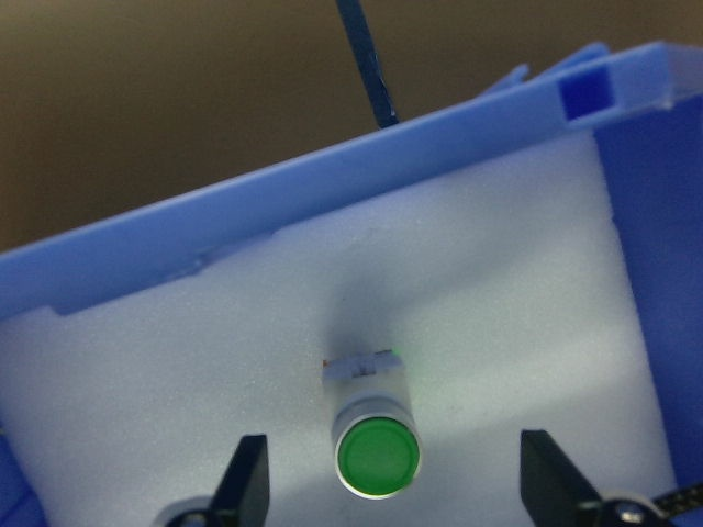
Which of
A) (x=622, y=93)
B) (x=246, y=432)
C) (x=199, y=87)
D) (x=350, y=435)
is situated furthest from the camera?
(x=246, y=432)

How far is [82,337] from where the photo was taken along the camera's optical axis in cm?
23.4

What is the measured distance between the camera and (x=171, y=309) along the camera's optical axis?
23.5cm

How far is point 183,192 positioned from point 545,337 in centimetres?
18.3

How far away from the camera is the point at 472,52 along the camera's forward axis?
0.228 metres

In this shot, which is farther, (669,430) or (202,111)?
(669,430)

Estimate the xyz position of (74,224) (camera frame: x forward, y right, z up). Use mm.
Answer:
(227, -126, 17)

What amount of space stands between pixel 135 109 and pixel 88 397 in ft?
0.442

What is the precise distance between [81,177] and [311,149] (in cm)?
10.3

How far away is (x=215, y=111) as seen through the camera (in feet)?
0.739

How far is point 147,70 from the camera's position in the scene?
0.727 feet

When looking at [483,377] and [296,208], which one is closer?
[296,208]

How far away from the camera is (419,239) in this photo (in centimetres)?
23.7

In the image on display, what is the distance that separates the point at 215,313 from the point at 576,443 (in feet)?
0.619

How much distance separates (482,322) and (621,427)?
91mm

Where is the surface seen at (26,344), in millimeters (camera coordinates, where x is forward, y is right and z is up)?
(233, -151, -37)

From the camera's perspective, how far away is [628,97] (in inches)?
4.05

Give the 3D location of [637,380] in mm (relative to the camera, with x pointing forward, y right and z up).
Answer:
(252, 140, -58)

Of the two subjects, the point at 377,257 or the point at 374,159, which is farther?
the point at 377,257

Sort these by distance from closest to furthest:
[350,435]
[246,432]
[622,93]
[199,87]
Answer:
[622,93], [350,435], [199,87], [246,432]

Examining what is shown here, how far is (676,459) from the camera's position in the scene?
253 millimetres

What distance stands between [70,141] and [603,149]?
0.240 meters

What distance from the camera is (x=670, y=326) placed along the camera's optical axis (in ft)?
0.748
